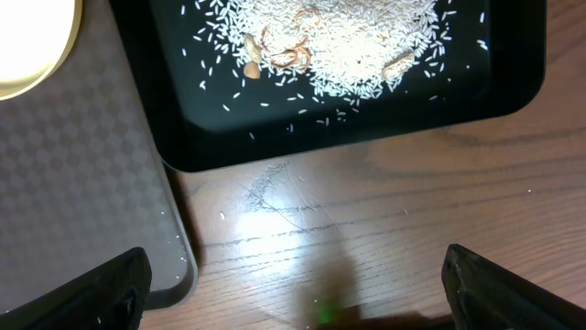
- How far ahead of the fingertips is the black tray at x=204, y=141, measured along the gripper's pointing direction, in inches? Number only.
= 6.7
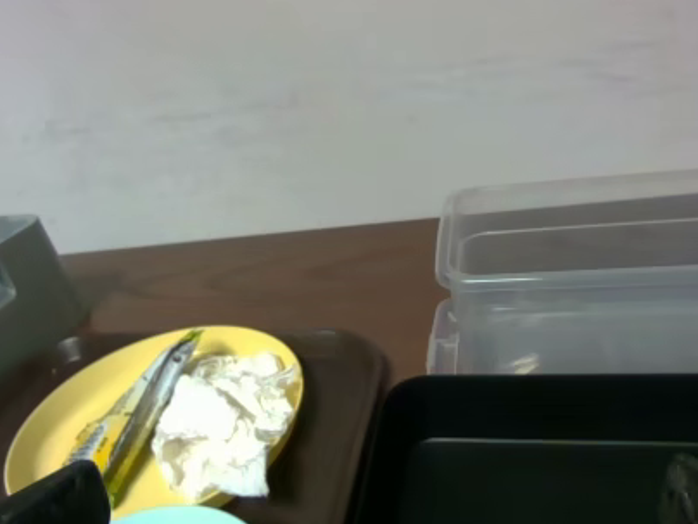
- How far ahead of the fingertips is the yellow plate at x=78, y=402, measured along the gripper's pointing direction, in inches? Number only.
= 10.1
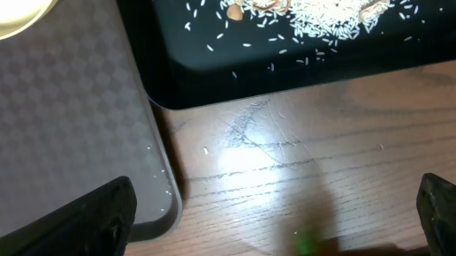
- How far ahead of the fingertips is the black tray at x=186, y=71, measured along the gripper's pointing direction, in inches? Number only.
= 6.7
